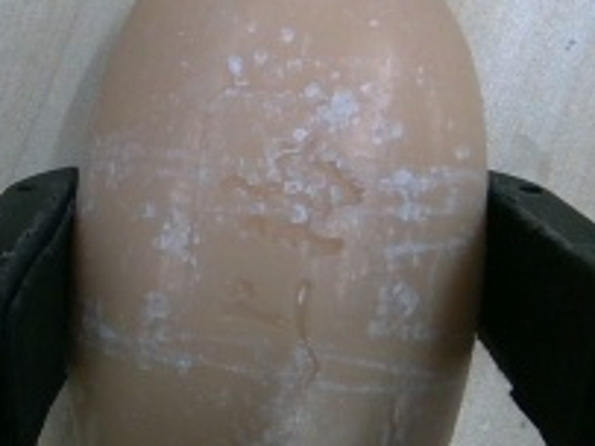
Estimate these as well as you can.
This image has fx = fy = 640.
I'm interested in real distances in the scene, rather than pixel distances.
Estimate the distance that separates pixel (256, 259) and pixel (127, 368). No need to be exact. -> 2 centimeters.
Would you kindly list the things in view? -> Tan rounded object, two black gripper fingers, pale wood-like surface
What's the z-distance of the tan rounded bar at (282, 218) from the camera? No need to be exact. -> 7 centimeters.
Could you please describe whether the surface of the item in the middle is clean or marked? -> It is marked with whitish spots, pale streaks and a few shallow dents.
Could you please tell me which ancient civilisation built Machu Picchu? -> The Inca
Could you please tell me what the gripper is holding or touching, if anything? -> A tan, rounded object
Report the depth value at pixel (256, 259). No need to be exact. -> 7 centimeters.
